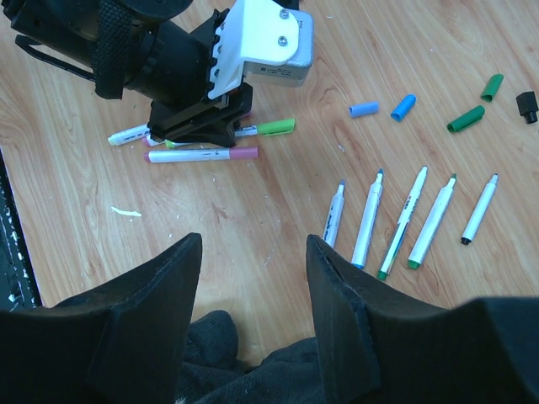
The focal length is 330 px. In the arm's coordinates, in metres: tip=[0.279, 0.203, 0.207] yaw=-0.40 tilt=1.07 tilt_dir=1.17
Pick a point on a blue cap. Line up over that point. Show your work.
Blue cap: pixel (360, 109)
Where the gripper would land: (257, 257)
Offset right in the picture ~ 0.110 m
Offset up in the picture ~ 0.159 m
Picture right, in the arm's axes = (cos(yaw), sin(yaw)) = (cos(-0.40), sin(-0.40)) = (0.921, -0.389)
Picture up, in the arm's axes = (-sin(yaw), cos(yaw)) = (0.389, 0.921)
Move = offset right * picture right + offset up * picture up = 0.110 * (0.921, -0.389) + 0.159 * (0.389, 0.921) = (0.163, 0.104) m
Target = tip + move = (0.279, 0.203) + (0.163, 0.104) = (0.442, 0.307) m
Length of the move = sqrt(0.163**2 + 0.104**2) = 0.193 m
Lined up before moving (within 0.02 m)? 0.193 >= 0.02, so no
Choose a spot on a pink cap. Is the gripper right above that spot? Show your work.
Pink cap: pixel (237, 151)
Where the gripper would land: (257, 257)
Offset right in the picture ~ -0.024 m
Offset up in the picture ~ 0.113 m
Picture right, in the arm's axes = (cos(yaw), sin(yaw)) = (cos(-0.40), sin(-0.40)) = (0.921, -0.389)
Picture up, in the arm's axes = (-sin(yaw), cos(yaw)) = (0.389, 0.921)
Move = offset right * picture right + offset up * picture up = -0.024 * (0.921, -0.389) + 0.113 * (0.389, 0.921) = (0.022, 0.113) m
Target = tip + move = (0.279, 0.203) + (0.022, 0.113) = (0.301, 0.316) m
Length of the move = sqrt(0.022**2 + 0.113**2) = 0.115 m
Lined up (within 0.02 m)? 0.115 >= 0.02, so no
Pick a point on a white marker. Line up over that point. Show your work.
White marker: pixel (480, 210)
Where the gripper would land: (257, 257)
Offset right in the picture ~ 0.229 m
Offset up in the picture ~ 0.048 m
Picture right, in the arm's axes = (cos(yaw), sin(yaw)) = (cos(-0.40), sin(-0.40)) = (0.921, -0.389)
Picture up, in the arm's axes = (-sin(yaw), cos(yaw)) = (0.389, 0.921)
Move = offset right * picture right + offset up * picture up = 0.229 * (0.921, -0.389) + 0.048 * (0.389, 0.921) = (0.230, -0.045) m
Target = tip + move = (0.279, 0.203) + (0.230, -0.045) = (0.509, 0.158) m
Length of the move = sqrt(0.230**2 + (-0.045)**2) = 0.234 m
Lined up before moving (within 0.02 m)? 0.234 >= 0.02, so no
